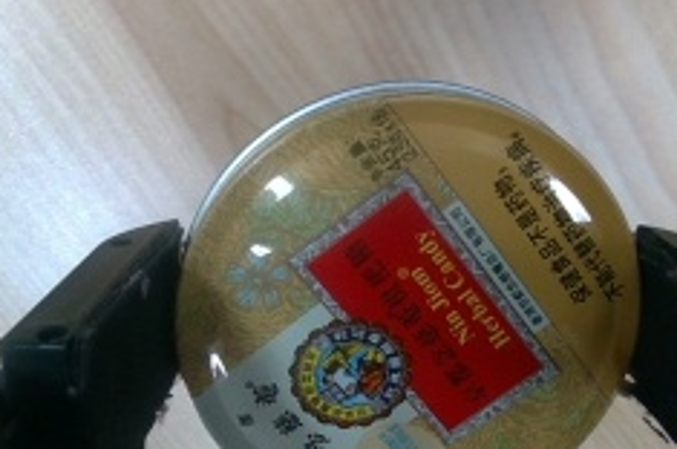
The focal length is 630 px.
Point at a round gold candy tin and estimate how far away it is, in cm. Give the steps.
Position in the image: (410, 295)
Edge pixels: (180, 303), (638, 303)
Size in pixels = 638 − 180 = 458 px
True size ≈ 6.5 cm
Distance = focal length × true size / size in pixels = 630 × 6.5 / 458 = 8.9 cm
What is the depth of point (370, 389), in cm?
8.8
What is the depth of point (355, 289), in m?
0.085
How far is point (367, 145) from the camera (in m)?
0.081
